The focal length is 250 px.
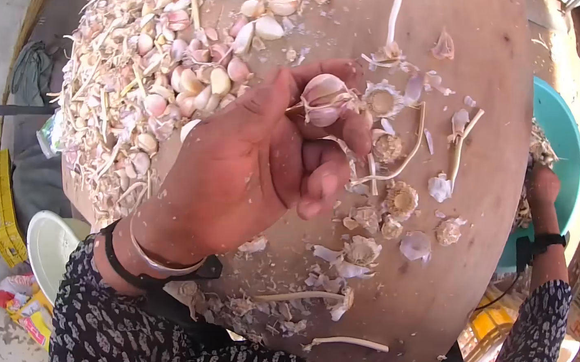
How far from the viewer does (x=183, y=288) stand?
26.8 centimetres

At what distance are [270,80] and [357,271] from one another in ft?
0.535

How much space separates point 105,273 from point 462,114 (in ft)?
1.131

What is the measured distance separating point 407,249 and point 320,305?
0.328ft

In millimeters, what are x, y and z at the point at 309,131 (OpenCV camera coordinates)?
(12, -31, 154)

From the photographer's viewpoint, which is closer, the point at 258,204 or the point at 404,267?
the point at 258,204

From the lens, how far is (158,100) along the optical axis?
0.241 meters

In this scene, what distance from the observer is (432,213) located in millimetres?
174

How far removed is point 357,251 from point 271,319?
5.06 inches

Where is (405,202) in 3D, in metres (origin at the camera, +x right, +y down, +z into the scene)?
(0.088, 0.017, 0.176)

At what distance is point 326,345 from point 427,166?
0.679 ft

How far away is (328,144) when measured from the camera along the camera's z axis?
5.89 inches

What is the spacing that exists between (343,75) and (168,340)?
0.864 ft

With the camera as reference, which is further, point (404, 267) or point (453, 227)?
point (404, 267)

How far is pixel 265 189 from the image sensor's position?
0.157m

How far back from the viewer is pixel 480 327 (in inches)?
11.64

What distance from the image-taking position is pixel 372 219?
18.8 centimetres

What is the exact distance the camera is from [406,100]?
6.64 inches

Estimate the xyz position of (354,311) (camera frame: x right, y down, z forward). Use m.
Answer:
(0.060, 0.123, 0.208)

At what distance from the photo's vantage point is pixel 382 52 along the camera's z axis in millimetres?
170
